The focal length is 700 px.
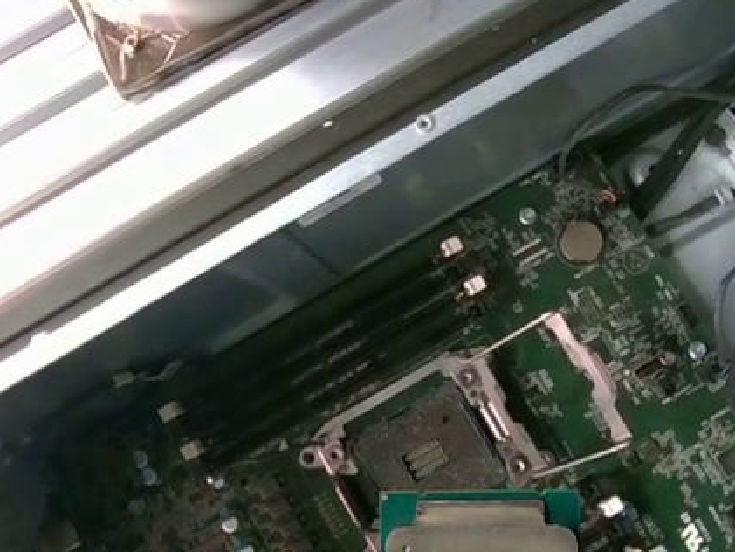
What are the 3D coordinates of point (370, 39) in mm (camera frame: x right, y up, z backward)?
(3, 121, -366)

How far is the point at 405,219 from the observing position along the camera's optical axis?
0.29 meters

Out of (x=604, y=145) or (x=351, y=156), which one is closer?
(x=351, y=156)

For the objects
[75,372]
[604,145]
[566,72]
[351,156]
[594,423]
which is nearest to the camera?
[351,156]

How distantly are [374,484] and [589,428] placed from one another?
0.336 ft

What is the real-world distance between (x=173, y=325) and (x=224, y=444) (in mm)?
80

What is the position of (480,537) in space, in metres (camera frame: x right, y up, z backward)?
(0.026, -0.059, -0.152)

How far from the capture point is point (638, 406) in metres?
0.31

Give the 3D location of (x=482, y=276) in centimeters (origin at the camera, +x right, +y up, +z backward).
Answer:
(5.4, -0.1, -31.9)

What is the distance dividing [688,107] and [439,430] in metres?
0.20

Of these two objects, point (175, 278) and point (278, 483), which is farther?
point (278, 483)

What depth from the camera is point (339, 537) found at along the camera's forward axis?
1.037ft

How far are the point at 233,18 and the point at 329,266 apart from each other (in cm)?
15.5

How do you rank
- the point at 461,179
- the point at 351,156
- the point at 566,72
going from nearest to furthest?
the point at 351,156
the point at 566,72
the point at 461,179

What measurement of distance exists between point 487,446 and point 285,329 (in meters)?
0.11

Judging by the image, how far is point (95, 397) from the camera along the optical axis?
0.29 m

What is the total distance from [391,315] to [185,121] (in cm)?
15.1

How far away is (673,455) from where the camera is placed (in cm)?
30.2

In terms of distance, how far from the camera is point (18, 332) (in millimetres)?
189

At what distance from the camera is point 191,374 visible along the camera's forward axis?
333mm

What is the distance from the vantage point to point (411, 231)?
0.32 m

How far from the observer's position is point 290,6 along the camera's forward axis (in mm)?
372
